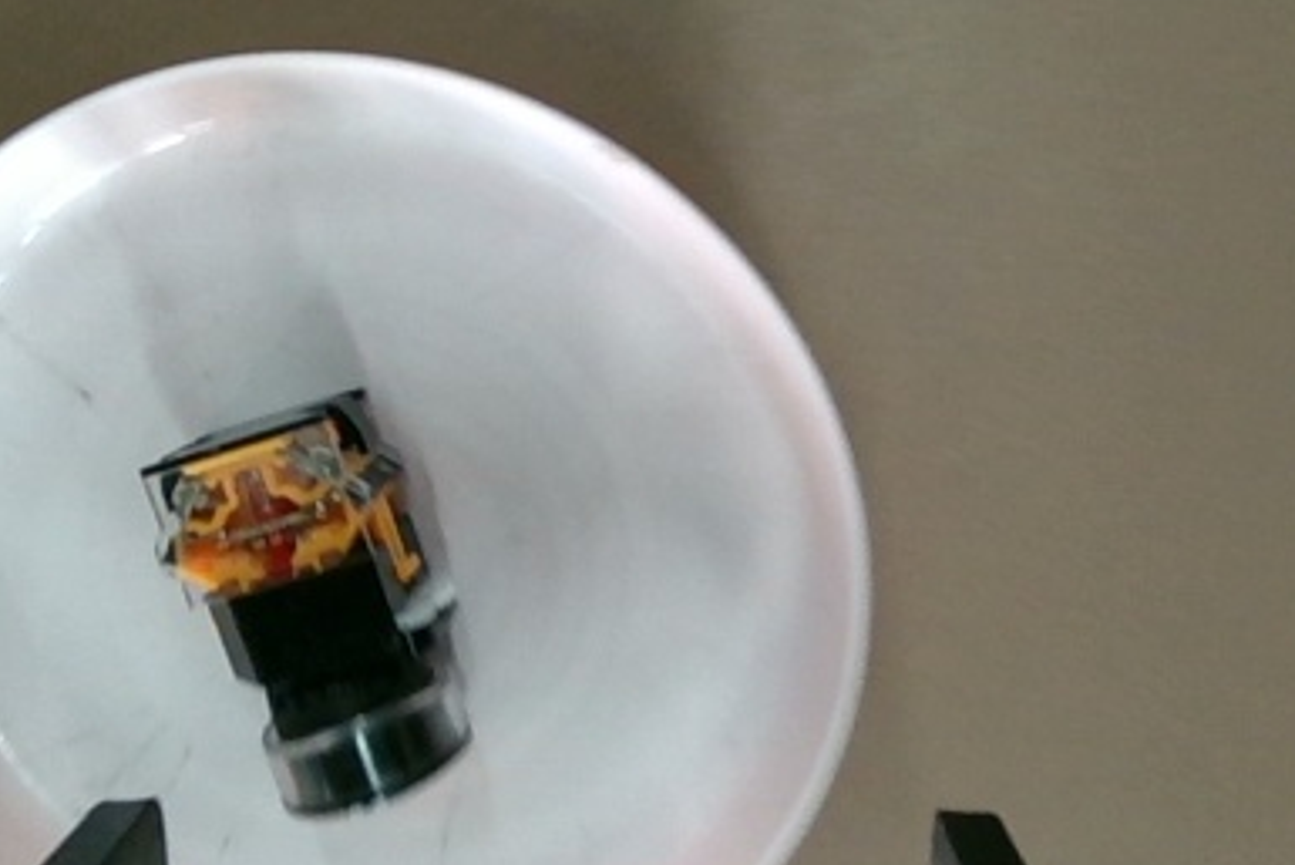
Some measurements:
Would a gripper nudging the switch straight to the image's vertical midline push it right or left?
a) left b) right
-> b
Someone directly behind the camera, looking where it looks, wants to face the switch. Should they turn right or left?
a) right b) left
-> b
